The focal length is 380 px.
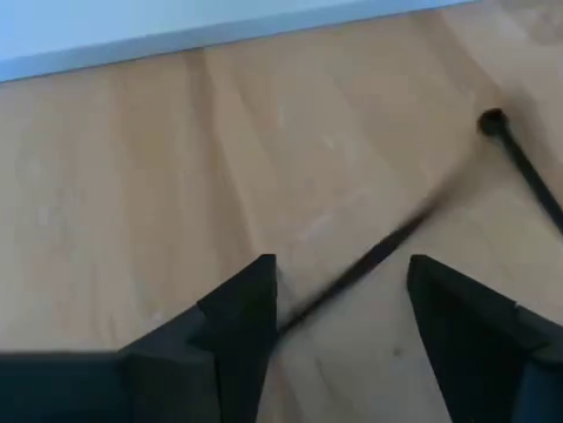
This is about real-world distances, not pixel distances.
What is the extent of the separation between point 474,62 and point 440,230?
0.07m

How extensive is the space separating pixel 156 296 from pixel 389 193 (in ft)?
0.25

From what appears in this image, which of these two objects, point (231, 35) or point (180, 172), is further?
point (231, 35)

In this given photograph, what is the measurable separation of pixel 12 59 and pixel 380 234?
15.3cm

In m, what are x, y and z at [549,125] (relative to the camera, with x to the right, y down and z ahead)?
(0.092, -0.030, 0.123)

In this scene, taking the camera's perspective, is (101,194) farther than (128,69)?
No

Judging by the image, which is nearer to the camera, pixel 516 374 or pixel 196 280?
pixel 516 374

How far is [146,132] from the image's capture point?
0.14 metres

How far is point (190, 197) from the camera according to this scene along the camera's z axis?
0.402ft

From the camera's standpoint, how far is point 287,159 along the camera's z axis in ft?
0.41

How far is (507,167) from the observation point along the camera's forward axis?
0.12 metres

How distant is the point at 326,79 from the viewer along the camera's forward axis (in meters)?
0.14

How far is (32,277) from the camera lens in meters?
0.12

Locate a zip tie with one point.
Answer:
[549, 212]

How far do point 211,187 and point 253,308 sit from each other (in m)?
0.06

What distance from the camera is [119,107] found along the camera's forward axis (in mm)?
142

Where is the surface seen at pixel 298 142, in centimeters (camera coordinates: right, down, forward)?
(0.6, -2.3, 12.9)

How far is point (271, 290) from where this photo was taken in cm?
8.9
